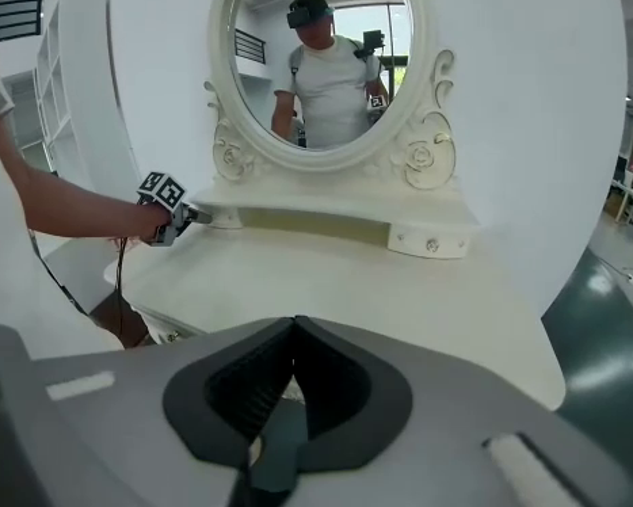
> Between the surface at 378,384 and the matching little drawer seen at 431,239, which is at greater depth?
The matching little drawer seen at 431,239 is the farther one.
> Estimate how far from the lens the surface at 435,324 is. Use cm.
I'd estimate 31.7 cm.
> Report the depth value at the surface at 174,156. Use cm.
Close to 67.3 cm.
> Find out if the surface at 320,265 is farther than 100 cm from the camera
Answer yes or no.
No
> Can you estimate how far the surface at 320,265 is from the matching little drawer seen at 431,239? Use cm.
It's about 24.1 cm.
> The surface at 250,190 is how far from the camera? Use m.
I'd say 0.573 m.
